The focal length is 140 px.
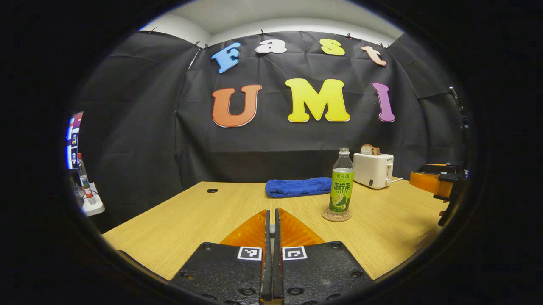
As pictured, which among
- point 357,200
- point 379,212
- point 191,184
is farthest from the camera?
point 191,184

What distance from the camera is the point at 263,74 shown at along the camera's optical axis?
0.70 metres

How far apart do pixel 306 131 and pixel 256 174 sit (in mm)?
371

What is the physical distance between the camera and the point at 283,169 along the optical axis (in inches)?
27.28

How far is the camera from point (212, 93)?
74.7 centimetres

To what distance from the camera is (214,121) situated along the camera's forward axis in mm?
733

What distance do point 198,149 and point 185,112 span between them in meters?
0.30

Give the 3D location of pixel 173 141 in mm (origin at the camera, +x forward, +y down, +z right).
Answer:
(707, -107, -640)

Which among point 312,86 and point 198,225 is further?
point 312,86

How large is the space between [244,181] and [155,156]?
58.0 cm

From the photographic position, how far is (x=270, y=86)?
693 millimetres

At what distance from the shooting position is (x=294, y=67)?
0.66 metres

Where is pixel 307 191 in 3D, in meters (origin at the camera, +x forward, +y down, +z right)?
(0.492, 0.157, 0.136)

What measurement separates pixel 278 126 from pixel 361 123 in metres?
0.46

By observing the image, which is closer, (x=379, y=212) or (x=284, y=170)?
(x=379, y=212)

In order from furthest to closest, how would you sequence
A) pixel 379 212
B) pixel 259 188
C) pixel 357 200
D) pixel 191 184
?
1. pixel 191 184
2. pixel 259 188
3. pixel 357 200
4. pixel 379 212

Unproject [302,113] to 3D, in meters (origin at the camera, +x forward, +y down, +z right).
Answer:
(0.666, -0.253, 0.161)

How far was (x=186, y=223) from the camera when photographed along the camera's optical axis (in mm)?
269

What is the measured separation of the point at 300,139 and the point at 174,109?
845 mm

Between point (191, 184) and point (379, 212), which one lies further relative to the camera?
point (191, 184)

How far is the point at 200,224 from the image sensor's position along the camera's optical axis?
11.08 inches

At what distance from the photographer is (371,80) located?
0.56 metres

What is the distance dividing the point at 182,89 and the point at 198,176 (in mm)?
722
